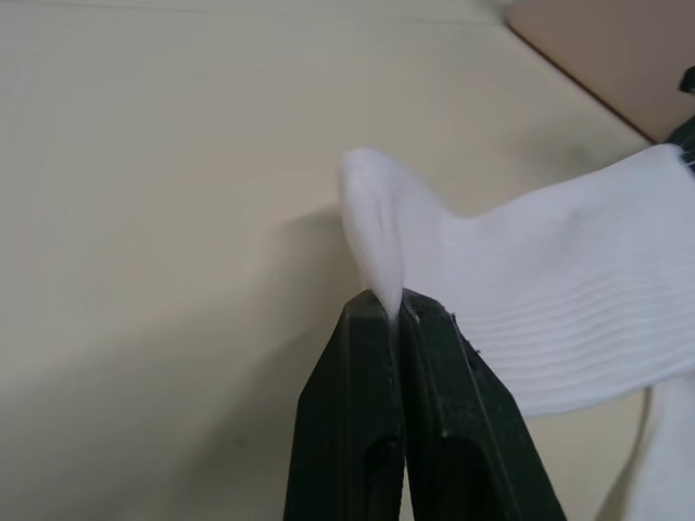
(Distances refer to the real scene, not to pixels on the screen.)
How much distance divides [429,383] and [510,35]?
1.502ft

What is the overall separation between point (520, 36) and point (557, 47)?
0.04 meters

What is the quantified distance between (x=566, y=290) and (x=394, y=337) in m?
0.08

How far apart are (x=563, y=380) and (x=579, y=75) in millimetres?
351

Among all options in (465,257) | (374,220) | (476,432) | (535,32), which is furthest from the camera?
(535,32)

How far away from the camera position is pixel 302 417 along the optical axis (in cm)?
6.1

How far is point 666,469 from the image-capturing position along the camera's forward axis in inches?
5.25

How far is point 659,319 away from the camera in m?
0.13

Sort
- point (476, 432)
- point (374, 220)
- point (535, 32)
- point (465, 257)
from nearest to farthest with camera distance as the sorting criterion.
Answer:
point (476, 432), point (374, 220), point (465, 257), point (535, 32)

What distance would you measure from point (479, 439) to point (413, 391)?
0.041ft

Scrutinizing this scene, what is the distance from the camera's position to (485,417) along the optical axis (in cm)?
6.0

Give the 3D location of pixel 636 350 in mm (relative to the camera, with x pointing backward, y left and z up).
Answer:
(-127, -86, -28)

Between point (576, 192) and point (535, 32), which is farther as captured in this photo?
point (535, 32)

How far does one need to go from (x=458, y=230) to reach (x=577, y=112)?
0.29m

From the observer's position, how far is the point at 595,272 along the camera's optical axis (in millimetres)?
137

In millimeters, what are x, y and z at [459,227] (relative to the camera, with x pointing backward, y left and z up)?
(-136, -35, 10)

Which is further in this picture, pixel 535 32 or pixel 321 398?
pixel 535 32

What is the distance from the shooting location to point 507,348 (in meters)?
0.11

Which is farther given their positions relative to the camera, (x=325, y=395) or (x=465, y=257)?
(x=465, y=257)

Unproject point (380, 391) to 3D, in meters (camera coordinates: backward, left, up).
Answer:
(-0.062, -0.005, -0.019)

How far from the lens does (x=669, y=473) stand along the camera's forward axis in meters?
0.13

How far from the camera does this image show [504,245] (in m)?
0.14

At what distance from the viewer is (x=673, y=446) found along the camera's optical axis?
13.6 centimetres
